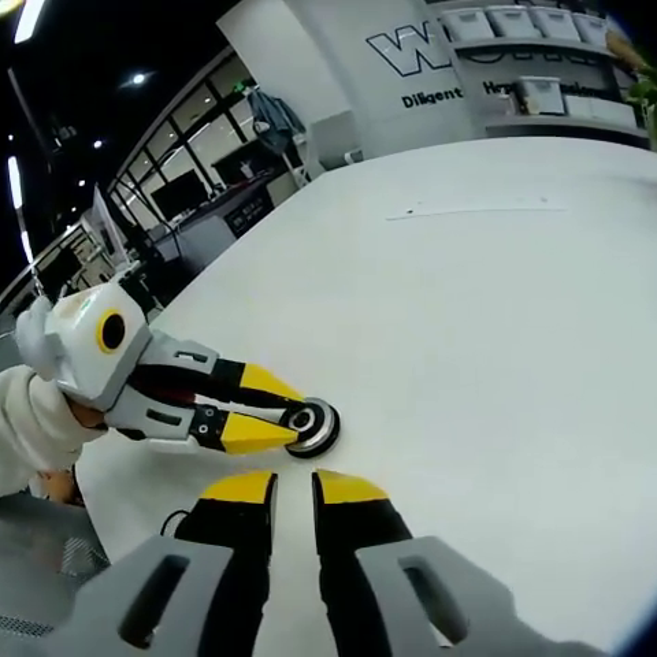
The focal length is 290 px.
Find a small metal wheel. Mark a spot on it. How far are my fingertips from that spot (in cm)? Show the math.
Where the fingertips would meet: at (294, 468), depth ≈ 12.5 cm
Small metal wheel: at (315, 420), depth ≈ 18.5 cm
Forward = object depth - fingertip depth = 18.5 - 12.5 = 6.0 cm
Right of the fingertips ≈ 1.6 cm
Down from the fingertips ≈ -0.6 cm
Distance = √(forward² + right² + down²) = √(6.0² + 1.6² + (-0.6)²) = 6.2 cm
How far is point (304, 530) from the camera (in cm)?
14.7
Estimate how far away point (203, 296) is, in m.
0.542
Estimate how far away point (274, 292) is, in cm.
40.1
